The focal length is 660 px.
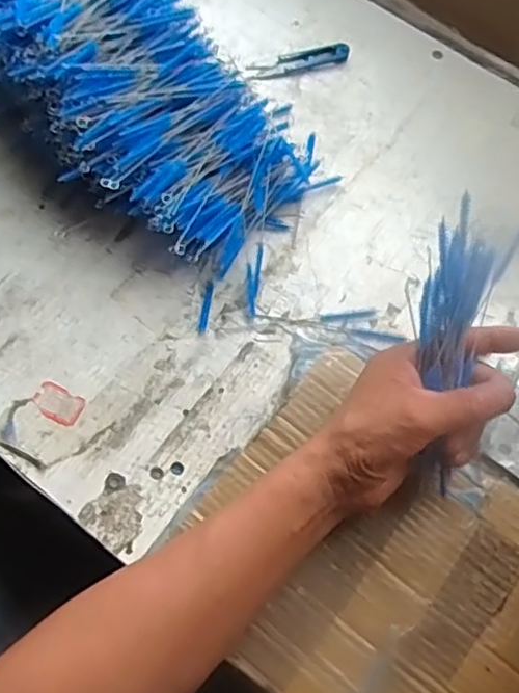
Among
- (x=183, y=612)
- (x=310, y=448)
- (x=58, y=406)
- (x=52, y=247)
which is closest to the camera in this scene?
(x=183, y=612)

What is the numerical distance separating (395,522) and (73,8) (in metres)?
0.457

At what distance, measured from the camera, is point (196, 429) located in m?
0.479

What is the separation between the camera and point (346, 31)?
0.687m

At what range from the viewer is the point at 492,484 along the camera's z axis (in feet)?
1.561

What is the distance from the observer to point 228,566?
38.8cm

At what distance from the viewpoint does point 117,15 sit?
1.704 feet

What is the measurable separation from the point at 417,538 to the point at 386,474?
70 millimetres

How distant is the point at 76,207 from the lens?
551 millimetres

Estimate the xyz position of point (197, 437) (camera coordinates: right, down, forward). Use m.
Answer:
(-0.045, 0.066, 0.476)

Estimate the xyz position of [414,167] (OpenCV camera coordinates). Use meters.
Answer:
(0.143, -0.165, 0.610)

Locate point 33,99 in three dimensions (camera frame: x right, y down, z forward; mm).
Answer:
(-178, -194, 507)

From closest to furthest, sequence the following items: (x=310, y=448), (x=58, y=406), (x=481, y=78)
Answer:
(x=310, y=448), (x=58, y=406), (x=481, y=78)

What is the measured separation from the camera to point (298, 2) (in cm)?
69.8

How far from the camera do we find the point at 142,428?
1.556 feet

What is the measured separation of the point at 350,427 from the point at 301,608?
0.125 meters

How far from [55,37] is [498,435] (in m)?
0.444

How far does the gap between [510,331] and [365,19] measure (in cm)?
42.9

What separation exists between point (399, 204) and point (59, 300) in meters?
0.305

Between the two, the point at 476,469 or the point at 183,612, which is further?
the point at 476,469

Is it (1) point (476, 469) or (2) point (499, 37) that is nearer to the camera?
(1) point (476, 469)

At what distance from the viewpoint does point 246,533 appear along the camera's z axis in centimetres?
39.5

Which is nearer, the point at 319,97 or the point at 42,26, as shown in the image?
the point at 42,26
